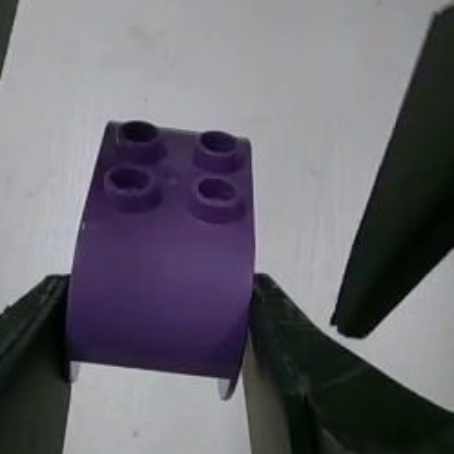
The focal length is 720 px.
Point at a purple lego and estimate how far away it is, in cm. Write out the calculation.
Position in the image: (163, 268)
Edge pixels: (79, 237), (255, 260)
Span in pixels = sqrt((255 - 79)^2 + (260 - 237)^2) = 177 px
Physical span ≈ 3.2 cm
Distance from the camera = focal length * physical span / span in pixels = 720 * 3.2 / 177 = 13.0 cm
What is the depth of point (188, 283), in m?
0.125
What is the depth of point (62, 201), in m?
0.489
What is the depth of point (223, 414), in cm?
43.4
